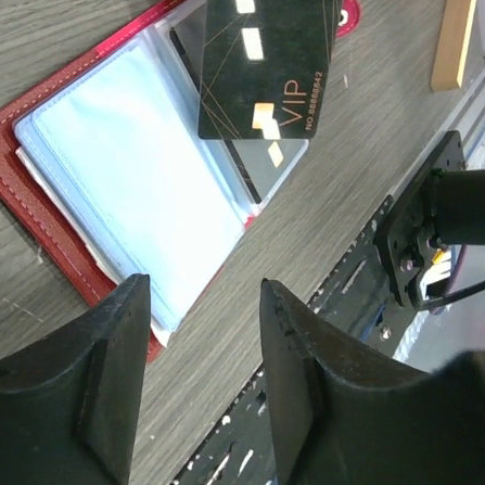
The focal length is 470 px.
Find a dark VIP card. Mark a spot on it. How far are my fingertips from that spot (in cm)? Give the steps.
Where the fingertips would meet: at (203, 288), depth: about 14.9 cm
Dark VIP card: at (273, 5), depth: about 17.2 cm
Forward = object depth - fingertip depth = 17.2 - 14.9 = 2.3 cm
Right of the fingertips: about 2.5 cm
Down from the fingertips: about -10.1 cm
Total distance = sqrt(forward^2 + right^2 + down^2) = sqrt(2.3^2 + 2.5^2 + (-10.1)^2) = 10.7 cm
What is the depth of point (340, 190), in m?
0.301
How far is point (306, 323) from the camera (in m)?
0.102
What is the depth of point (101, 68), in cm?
15.9
